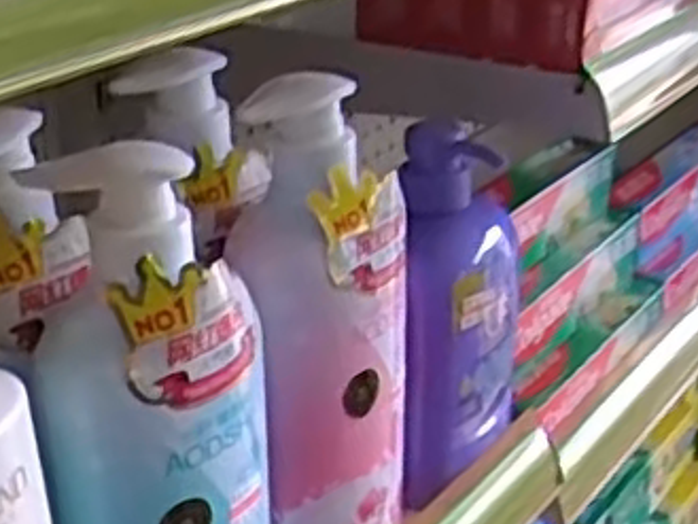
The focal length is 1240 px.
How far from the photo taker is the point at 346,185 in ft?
1.613

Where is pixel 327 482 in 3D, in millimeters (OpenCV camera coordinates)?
(-9, 93, 518)

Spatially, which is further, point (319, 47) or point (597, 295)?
point (597, 295)

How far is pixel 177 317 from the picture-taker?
0.405m

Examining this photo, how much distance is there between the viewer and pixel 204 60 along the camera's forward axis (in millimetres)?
530

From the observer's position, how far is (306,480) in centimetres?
51.5

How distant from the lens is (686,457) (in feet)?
3.782

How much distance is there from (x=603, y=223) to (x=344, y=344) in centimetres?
39.1

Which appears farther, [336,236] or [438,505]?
[438,505]

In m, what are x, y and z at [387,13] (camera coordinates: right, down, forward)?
(0.020, -0.133, 0.670)

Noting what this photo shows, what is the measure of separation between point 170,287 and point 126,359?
0.028 m

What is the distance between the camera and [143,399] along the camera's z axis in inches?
15.91

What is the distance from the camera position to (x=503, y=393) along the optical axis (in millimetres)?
658

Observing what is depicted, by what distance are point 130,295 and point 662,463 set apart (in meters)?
0.820

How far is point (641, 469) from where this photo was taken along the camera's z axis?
106.1 cm

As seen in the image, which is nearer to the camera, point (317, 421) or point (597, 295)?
point (317, 421)

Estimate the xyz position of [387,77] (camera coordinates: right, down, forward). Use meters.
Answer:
(0.021, -0.102, 0.691)

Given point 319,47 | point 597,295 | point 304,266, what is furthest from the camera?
point 597,295

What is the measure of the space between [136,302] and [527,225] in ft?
1.324

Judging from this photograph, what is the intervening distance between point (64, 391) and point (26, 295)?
5.4cm

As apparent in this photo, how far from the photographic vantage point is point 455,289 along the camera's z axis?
1.927 feet

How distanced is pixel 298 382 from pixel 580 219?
1.248 ft

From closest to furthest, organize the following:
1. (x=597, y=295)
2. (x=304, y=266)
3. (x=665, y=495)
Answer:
(x=304, y=266)
(x=597, y=295)
(x=665, y=495)
